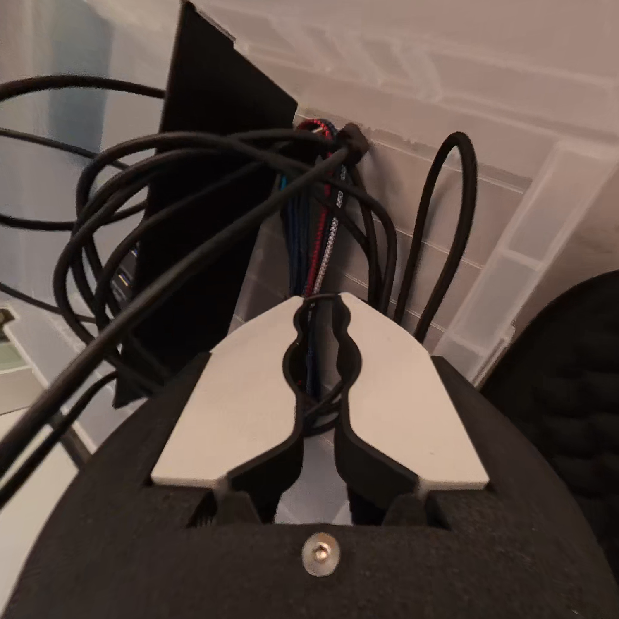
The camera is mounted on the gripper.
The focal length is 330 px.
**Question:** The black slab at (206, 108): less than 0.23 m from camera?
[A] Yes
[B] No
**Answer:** [A] Yes

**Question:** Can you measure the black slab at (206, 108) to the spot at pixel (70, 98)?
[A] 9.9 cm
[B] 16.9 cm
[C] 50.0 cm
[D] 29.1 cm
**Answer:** [D] 29.1 cm

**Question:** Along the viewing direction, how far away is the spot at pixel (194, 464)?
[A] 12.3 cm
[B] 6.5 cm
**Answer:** [B] 6.5 cm

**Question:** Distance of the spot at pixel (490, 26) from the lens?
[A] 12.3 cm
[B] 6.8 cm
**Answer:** [B] 6.8 cm

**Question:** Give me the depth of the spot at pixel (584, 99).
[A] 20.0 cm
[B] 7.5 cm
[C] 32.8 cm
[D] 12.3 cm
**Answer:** [B] 7.5 cm

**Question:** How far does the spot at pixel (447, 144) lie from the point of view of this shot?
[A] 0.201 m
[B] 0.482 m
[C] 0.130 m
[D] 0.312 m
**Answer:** [C] 0.130 m

